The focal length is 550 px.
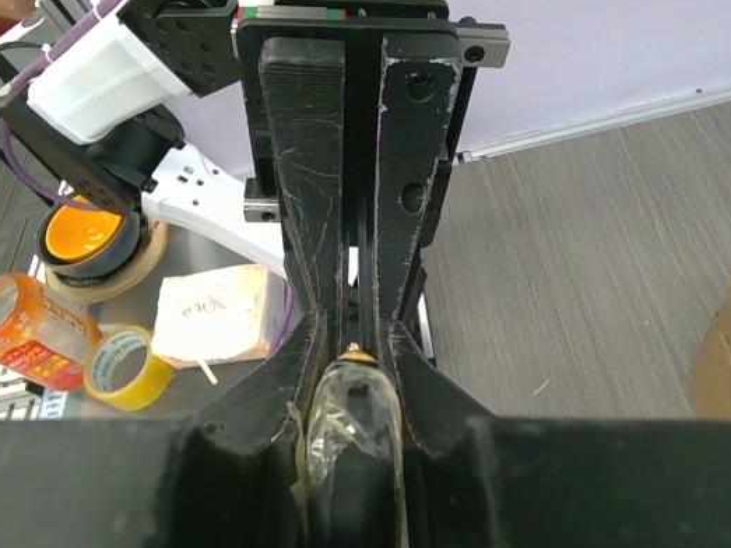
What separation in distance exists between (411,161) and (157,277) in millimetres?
663

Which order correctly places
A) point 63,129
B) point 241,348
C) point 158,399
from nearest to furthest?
point 63,129 < point 241,348 < point 158,399

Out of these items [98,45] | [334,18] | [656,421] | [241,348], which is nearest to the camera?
[656,421]

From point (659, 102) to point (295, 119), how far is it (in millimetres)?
699

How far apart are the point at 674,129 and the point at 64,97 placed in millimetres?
656

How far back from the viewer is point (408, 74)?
0.459 feet

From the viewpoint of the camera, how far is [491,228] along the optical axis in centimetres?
65.9

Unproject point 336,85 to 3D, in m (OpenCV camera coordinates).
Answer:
(-0.008, -0.049, 0.141)

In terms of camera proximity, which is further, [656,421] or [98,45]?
[98,45]

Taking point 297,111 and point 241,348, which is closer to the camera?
point 297,111

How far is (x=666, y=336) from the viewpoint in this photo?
0.54m

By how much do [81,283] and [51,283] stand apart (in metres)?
0.05

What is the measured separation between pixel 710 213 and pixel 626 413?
9.88 inches

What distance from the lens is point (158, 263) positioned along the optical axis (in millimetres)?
762

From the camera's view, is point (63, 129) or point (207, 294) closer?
point (63, 129)

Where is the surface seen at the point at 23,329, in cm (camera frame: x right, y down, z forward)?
(-36.6, 5.9, 58.0)

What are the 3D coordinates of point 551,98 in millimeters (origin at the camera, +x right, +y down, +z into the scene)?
(251, -237, 732)

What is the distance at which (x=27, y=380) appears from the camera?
0.69 m

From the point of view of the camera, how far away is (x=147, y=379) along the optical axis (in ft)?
2.06

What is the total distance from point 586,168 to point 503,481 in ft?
2.31

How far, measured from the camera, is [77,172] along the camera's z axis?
0.43 meters

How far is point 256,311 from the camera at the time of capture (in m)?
0.60

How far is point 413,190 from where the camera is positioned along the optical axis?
16.3cm
